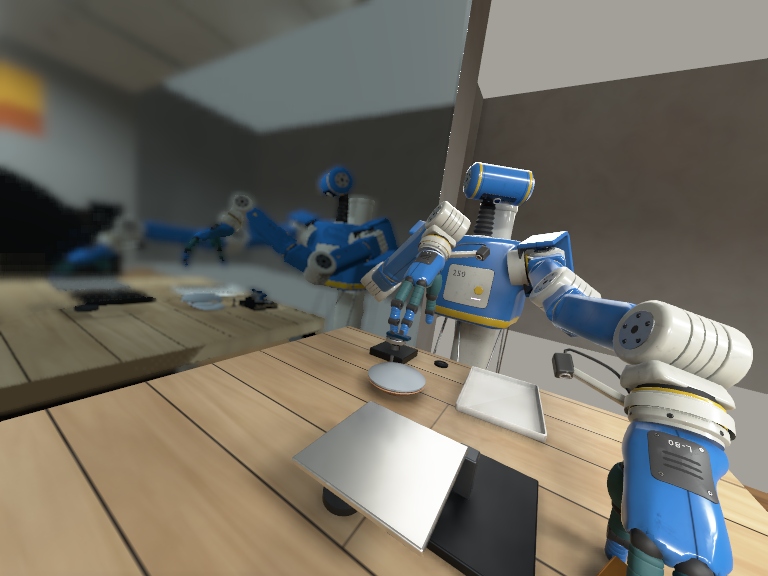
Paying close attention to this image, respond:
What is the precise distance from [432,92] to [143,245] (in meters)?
1.199

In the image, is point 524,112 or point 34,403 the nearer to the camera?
point 34,403

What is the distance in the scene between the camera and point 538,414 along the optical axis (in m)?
0.496

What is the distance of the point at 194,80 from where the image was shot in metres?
0.454

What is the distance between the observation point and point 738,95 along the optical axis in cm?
309.1

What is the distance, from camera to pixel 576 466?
0.380m

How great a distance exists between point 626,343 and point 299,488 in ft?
1.207

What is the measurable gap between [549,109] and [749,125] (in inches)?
81.22

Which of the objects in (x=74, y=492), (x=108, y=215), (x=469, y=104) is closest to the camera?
(x=74, y=492)

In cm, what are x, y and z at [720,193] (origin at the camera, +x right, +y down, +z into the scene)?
(390.9, -109.8, 319.8)

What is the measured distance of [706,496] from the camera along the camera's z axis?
0.186 metres

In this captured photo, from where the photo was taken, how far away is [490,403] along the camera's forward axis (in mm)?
512

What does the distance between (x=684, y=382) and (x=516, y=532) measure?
0.202 meters

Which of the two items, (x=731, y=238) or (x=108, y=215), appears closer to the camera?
(x=108, y=215)

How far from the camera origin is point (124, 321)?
437 mm

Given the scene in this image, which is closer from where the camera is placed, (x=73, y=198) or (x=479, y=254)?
(x=73, y=198)

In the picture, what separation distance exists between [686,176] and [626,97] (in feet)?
4.123

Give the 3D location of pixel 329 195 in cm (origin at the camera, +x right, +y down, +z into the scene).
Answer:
(-15.2, -25.7, 76.6)

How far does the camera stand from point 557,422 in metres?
0.485

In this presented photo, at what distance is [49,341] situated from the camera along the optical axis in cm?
37.3

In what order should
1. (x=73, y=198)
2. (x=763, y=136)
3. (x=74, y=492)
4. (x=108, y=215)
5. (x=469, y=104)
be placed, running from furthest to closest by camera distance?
1. (x=763, y=136)
2. (x=469, y=104)
3. (x=108, y=215)
4. (x=73, y=198)
5. (x=74, y=492)

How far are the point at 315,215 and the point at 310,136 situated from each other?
188 mm

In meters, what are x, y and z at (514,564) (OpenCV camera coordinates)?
(0.111, 0.235, 0.234)
